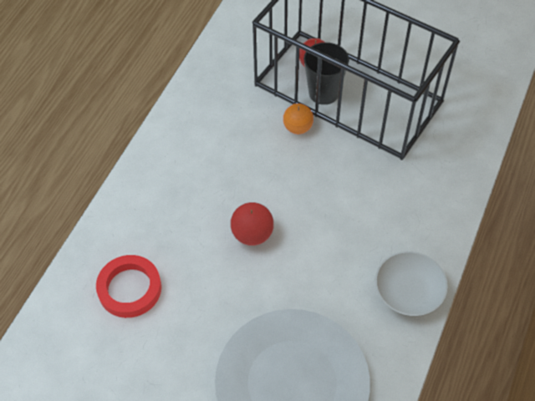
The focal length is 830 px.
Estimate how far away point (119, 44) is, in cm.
289.0
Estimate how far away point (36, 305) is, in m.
1.456
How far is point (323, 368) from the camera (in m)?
1.385
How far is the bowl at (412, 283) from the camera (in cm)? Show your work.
Real span ≈ 12.3 cm
Edge pixels: (375, 283), (446, 283)
Apparent span = 446 - 375 = 71 px
Distance = focal length · real span / apparent span = 830 · 12.3 / 71 = 143.8 cm
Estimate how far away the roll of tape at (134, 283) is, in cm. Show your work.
Real span ≈ 11.0 cm
Edge pixels: (97, 296), (158, 276)
Apparent span = √((158 - 97)² + (296 - 276)²) = 64 px
Distance = focal length · real span / apparent span = 830 · 11.0 / 64 = 142.7 cm
